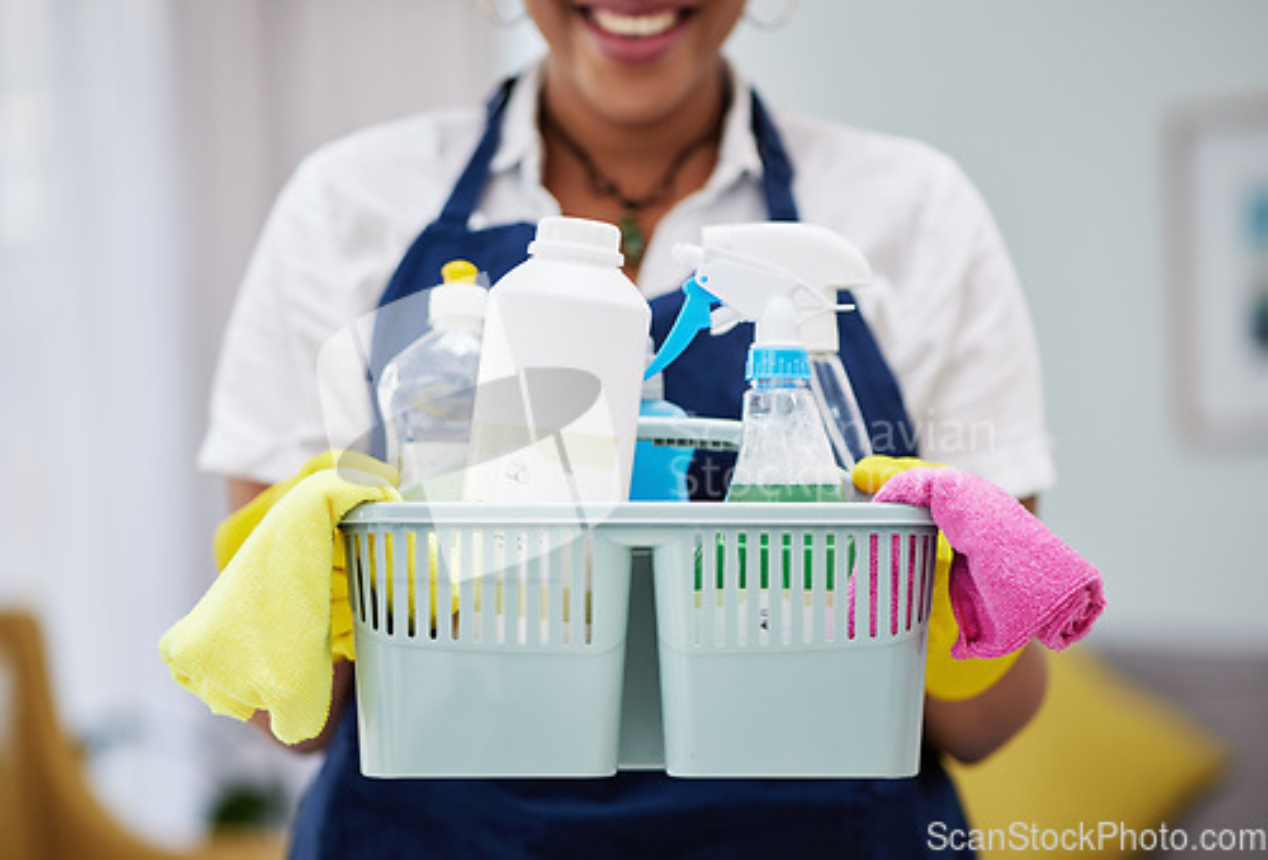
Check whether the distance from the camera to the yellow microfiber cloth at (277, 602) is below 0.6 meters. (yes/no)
no
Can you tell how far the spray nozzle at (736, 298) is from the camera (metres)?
roughly 1.210 meters
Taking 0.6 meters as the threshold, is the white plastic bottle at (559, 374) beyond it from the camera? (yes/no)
yes
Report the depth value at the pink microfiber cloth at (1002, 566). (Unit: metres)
roughly 1.090 meters
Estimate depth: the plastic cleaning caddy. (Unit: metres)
roughly 1.179 meters
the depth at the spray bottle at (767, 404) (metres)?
roughly 1.170 meters
